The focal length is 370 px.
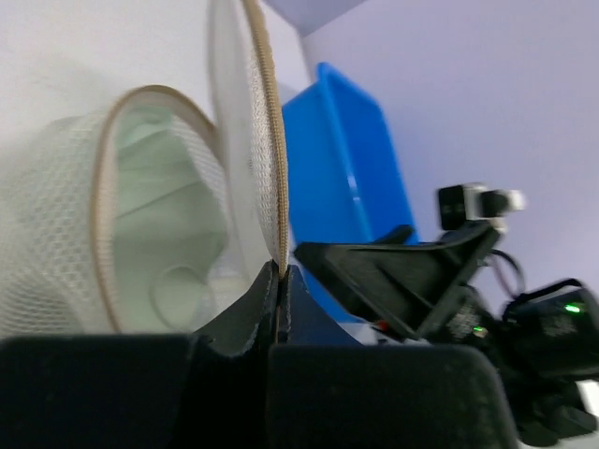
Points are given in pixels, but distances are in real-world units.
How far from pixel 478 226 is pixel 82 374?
268mm

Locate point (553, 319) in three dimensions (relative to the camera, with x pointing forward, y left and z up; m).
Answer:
(0.261, -0.184, -0.067)

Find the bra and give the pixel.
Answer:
(173, 201)

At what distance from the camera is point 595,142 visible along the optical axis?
1.964ft

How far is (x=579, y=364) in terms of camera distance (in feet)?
0.822

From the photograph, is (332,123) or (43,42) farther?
(332,123)

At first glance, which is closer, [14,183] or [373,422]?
[373,422]

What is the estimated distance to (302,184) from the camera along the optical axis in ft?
1.756

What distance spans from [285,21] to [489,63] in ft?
1.356

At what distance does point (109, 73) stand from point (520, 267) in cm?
69.7

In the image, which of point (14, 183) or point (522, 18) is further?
point (522, 18)

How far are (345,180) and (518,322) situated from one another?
0.877 feet

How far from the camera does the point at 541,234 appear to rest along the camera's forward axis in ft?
2.102

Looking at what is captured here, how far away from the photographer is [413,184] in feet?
2.442

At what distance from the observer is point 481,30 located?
26.49 inches

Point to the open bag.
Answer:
[51, 253]

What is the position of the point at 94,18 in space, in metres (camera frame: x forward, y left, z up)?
(0.346, 0.194, 0.200)

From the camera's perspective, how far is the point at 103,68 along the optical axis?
0.340 metres

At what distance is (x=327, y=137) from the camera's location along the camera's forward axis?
0.498 meters
